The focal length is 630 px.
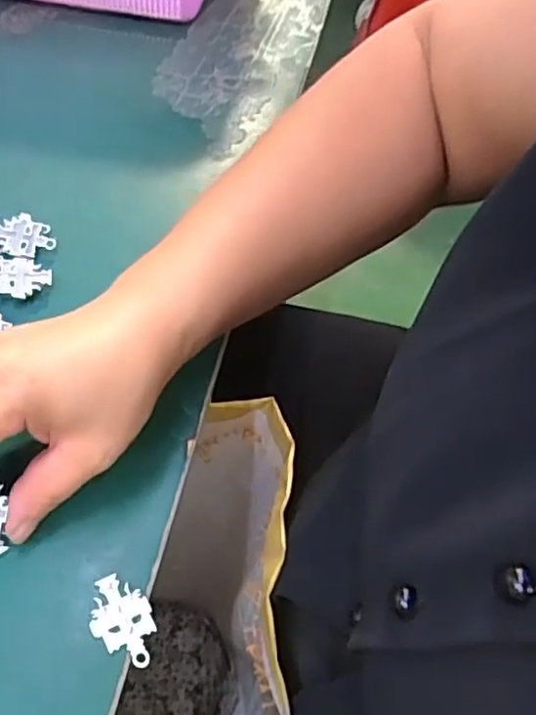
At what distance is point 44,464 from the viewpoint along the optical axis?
24.3 centimetres

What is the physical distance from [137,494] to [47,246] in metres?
0.161

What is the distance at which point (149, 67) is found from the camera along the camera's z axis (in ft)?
1.552

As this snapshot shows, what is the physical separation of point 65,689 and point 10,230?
249mm

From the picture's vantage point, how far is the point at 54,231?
1.214 feet

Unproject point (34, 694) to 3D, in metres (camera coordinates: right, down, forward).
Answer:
(-0.096, 0.138, 0.231)

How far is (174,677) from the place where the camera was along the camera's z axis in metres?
0.682

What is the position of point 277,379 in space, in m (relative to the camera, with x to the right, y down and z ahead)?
(-0.001, 0.020, 0.492)

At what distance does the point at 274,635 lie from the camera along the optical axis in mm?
376

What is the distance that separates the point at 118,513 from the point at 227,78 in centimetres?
33.7

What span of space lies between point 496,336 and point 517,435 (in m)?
0.037

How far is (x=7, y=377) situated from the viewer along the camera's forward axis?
0.217m

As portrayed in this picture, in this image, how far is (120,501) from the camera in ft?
0.929

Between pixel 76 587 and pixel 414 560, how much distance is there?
0.138 metres

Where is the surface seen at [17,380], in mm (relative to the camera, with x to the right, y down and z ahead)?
(-94, 9, 217)

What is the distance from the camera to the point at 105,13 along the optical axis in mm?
496

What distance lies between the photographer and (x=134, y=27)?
49.8 cm
